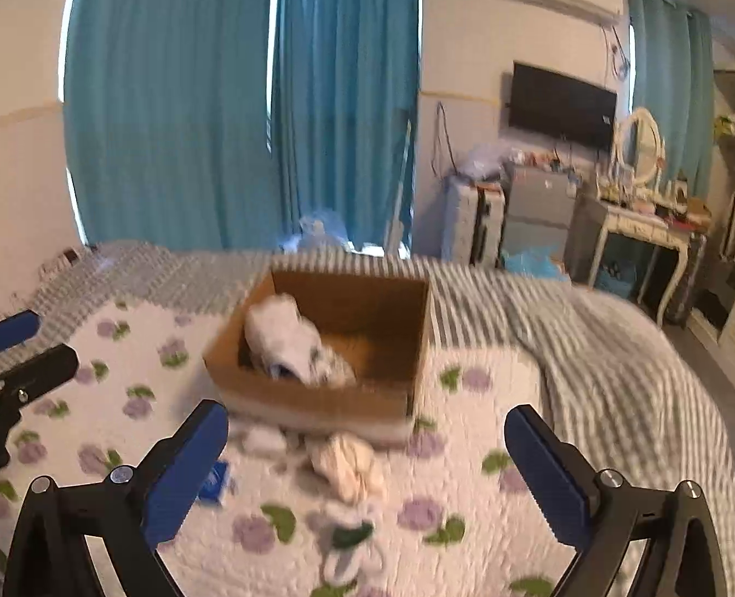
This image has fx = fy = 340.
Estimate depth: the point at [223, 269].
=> It's 664 mm away.
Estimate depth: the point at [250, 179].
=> It's 1813 mm away.
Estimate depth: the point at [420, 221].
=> It's 2182 mm away.
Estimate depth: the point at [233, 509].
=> It's 276 mm away.
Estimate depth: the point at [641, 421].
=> It's 281 mm away.
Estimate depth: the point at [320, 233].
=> It's 1652 mm away.
